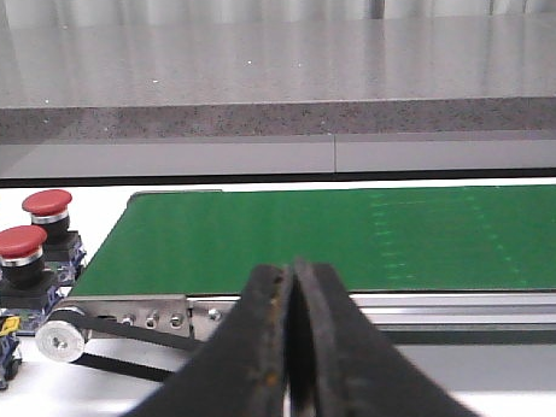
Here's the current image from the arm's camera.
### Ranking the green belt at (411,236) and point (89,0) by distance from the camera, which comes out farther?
point (89,0)

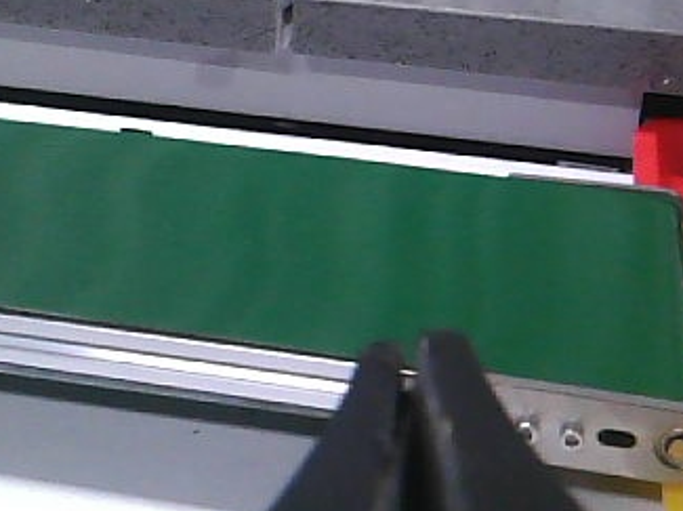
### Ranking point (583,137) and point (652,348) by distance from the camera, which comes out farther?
point (583,137)

